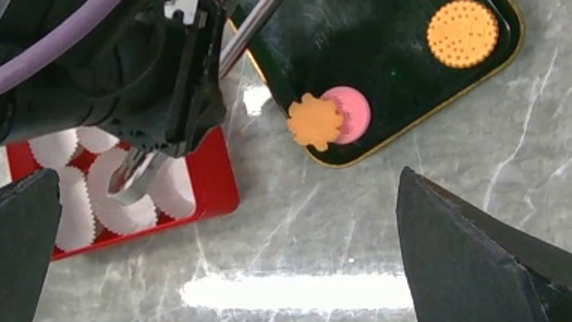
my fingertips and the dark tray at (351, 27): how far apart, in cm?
34.2 cm
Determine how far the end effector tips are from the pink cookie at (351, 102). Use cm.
32.1 cm
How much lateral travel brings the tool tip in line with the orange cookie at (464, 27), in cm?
16.0 cm to the right
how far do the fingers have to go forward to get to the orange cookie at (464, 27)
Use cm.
23.4 cm
